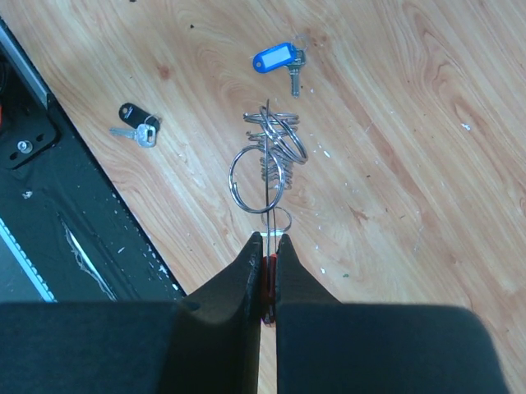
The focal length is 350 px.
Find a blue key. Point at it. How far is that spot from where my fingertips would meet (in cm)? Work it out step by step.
Where the fingertips would meet: at (271, 241), depth ≈ 14.9 cm
Blue key: at (275, 57), depth ≈ 37.7 cm
Forward = object depth - fingertip depth = 37.7 - 14.9 = 22.8 cm
Right of the fingertips ≈ -0.5 cm
Down from the fingertips ≈ -16.7 cm
Total distance = sqrt(forward^2 + right^2 + down^2) = sqrt(22.8^2 + (-0.5)^2 + (-16.7)^2) = 28.3 cm
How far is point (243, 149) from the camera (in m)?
0.381
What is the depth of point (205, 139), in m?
0.383
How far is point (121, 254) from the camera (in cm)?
38.3
